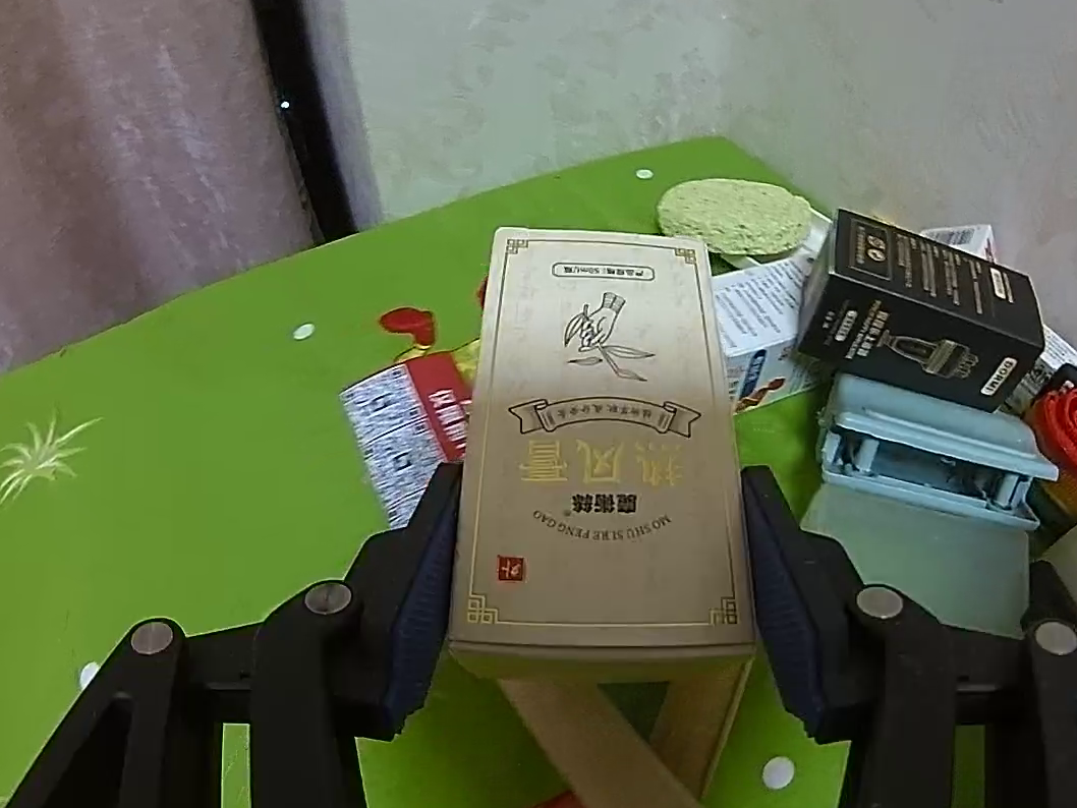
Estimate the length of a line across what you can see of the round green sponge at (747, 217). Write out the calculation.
Physical span ≈ 7.8 cm
Edge pixels: (656, 210), (809, 223)
Apparent span = √((809 - 656)² + (223 - 210)²) = 154 px
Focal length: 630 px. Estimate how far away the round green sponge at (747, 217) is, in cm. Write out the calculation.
Distance = focal length · physical span / apparent span = 630 · 7.8 / 154 = 31.9 cm
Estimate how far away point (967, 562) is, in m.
0.168
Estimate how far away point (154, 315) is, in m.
0.283
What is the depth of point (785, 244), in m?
0.287
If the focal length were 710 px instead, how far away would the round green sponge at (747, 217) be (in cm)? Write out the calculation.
Distance = focal length · physical span / apparent span = 710 · 7.8 / 154 = 36.0 cm
